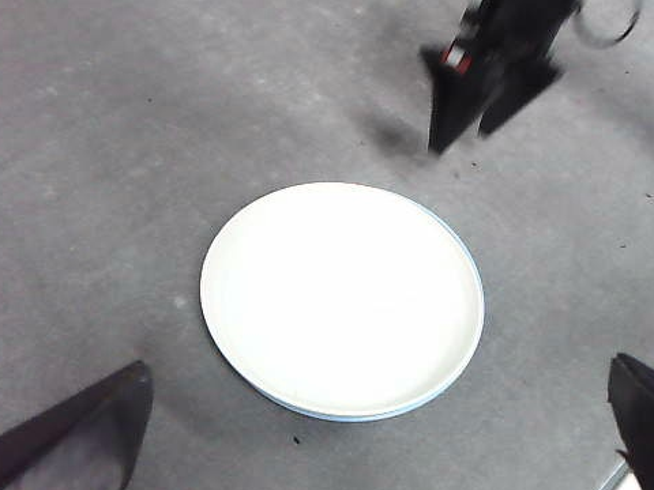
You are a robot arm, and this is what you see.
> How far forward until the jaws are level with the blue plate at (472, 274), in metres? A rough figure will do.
The remaining forward travel before the fingers are even with the blue plate at (472, 274) is 0.34 metres.
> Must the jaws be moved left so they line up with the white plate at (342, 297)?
yes
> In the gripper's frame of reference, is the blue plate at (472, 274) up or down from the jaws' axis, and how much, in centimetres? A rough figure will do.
In the gripper frame, the vertical correction needed to align with the blue plate at (472, 274) is 14 centimetres down.
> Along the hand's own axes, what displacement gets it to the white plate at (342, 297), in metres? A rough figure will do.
Using the gripper's own axes, the move from the fingertips to the white plate at (342, 297) is 0.03 metres to the left, 0.15 metres down and 0.32 metres forward.
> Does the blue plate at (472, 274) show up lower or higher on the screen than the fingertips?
The blue plate at (472, 274) is higher in the photo.
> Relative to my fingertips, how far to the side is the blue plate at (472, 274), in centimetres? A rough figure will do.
Seen from the wrist camera, the blue plate at (472, 274) is offset from the fingertips by 7 centimetres to the right.
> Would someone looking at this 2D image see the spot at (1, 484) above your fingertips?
No.
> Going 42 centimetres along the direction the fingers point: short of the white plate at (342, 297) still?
no
